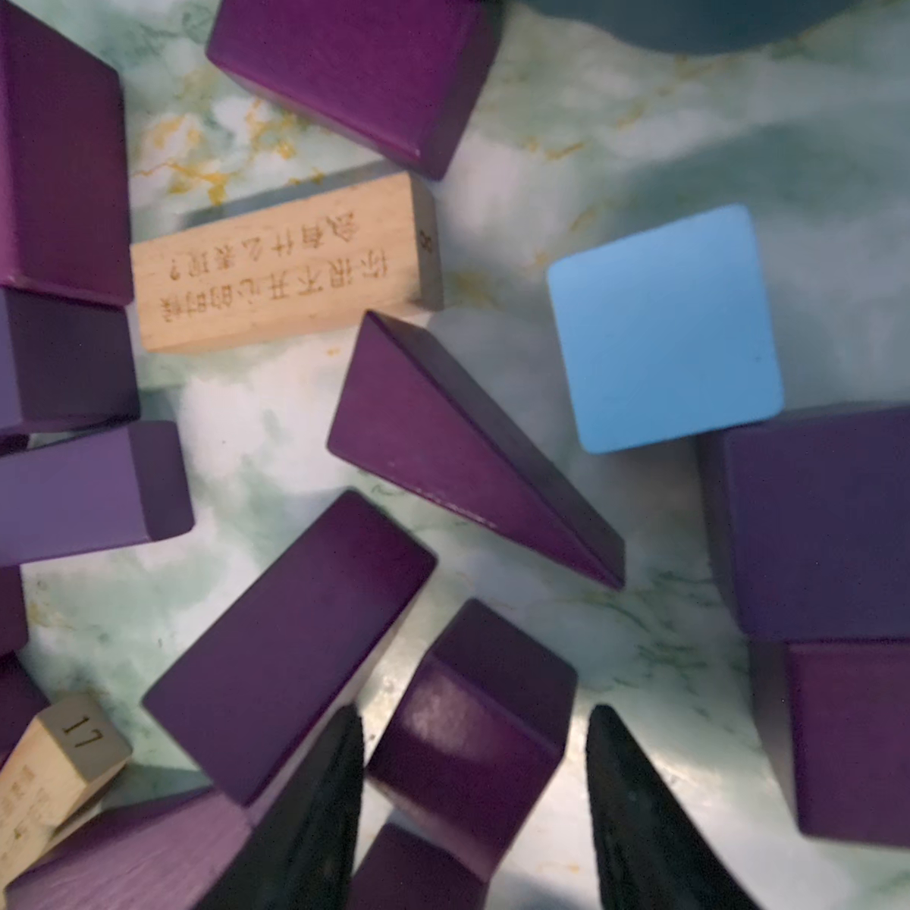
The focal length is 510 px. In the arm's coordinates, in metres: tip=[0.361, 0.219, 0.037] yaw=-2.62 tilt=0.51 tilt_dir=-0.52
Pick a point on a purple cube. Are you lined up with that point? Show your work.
Purple cube: pixel (476, 725)
Going straight down, the gripper lands at: (464, 734)
Offset right in the image ~ 0.003 m
Offset up in the image ~ 0.004 m
Image right, in the arm's axes = (cos(yaw), sin(yaw)) = (cos(-2.62), sin(-2.62)) = (-0.867, -0.498)
Image up, in the arm's axes = (-sin(yaw), cos(yaw)) = (0.498, -0.867)
Move = offset right * image right + offset up * image up = 0.003 * (-0.867, -0.498) + 0.004 * (0.498, -0.867) = (-0.001, -0.005) m
Goal = tip + move = (0.361, 0.219) + (-0.001, -0.005) = (0.360, 0.214) m
Distance to move = sqrt((-0.001)**2 + (-0.005)**2) = 0.005 m
Lined up (within 0.02 m)? 0.005 < 0.02, so yes
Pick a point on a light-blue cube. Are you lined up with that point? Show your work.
Light-blue cube: pixel (666, 327)
Going straight down, the gripper lands at: (464, 734)
Offset right in the image ~ 0.034 m
Offset up in the image ~ 0.068 m
Image right, in the arm's axes = (cos(yaw), sin(yaw)) = (cos(-2.62), sin(-2.62)) = (-0.867, -0.498)
Image up, in the arm's axes = (-sin(yaw), cos(yaw)) = (0.498, -0.867)
Move = offset right * image right + offset up * image up = 0.034 * (-0.867, -0.498) + 0.068 * (0.498, -0.867) = (0.004, -0.076) m
Goal = tip + move = (0.361, 0.219) + (0.004, -0.076) = (0.365, 0.143) m
Distance to move = sqrt(0.004**2 + (-0.076)**2) = 0.076 m
Lined up (within 0.02 m)? 0.076 >= 0.02, so no
